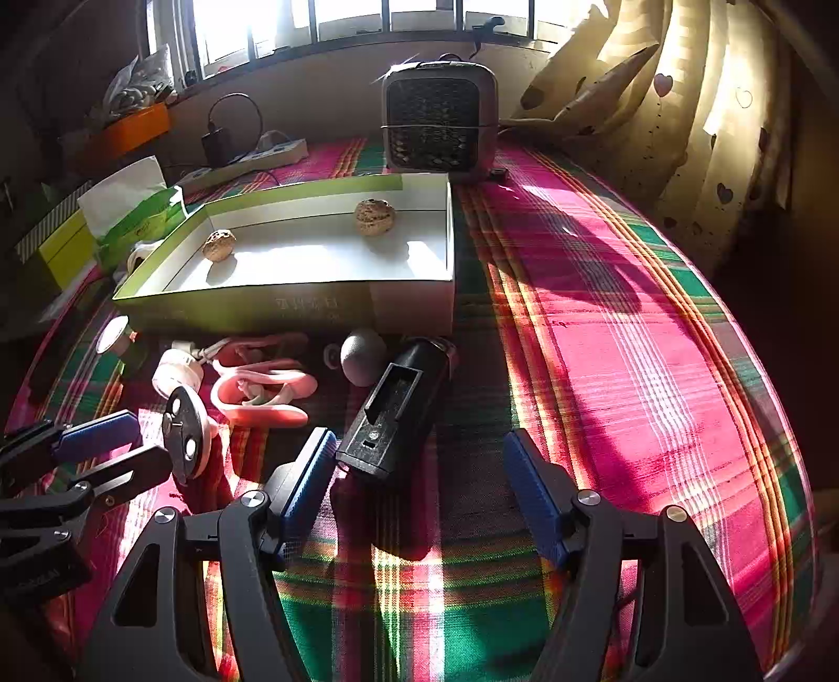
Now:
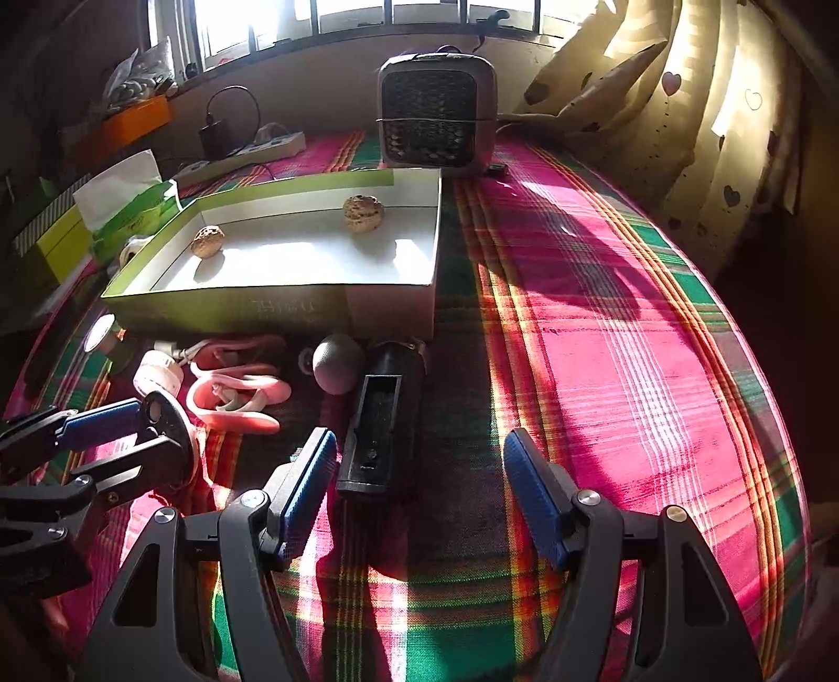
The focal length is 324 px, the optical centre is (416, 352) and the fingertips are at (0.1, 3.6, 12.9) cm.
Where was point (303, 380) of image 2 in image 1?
[330, 374]
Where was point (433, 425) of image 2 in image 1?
[453, 414]
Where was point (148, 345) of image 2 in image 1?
[164, 346]
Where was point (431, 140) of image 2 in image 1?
[436, 146]
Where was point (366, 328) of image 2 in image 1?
[389, 323]
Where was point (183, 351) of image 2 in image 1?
[202, 350]
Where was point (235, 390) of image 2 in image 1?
[261, 385]
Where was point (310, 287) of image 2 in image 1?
[331, 284]
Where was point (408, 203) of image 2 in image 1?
[418, 207]
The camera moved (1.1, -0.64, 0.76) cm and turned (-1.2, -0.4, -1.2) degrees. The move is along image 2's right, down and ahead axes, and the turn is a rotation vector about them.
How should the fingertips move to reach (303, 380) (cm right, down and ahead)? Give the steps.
Match in image 1: (330, 374)
Lens distortion: too large to triangulate
Depth ≈ 14.7 cm
Right of the camera ≈ -5.4 cm
Down from the camera ≈ 1.3 cm
From the fingertips = (right, down, depth) - fingertips = (-5.4, 1.3, 14.7) - (0.1, 3.6, 12.9) = (-5.5, -2.3, 1.8) cm
Between the fingers? no
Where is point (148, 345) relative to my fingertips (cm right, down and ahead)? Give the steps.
Match in image 1: (164, 346)
Lens distortion: too large to triangulate
Depth ≈ 14.6 cm
Right of the camera ≈ -16.3 cm
Down from the camera ≈ -0.4 cm
From the fingertips = (right, down, depth) - fingertips = (-16.3, -0.4, 14.6) - (0.1, 3.6, 12.9) = (-16.4, -4.0, 1.7) cm
Between the fingers? no
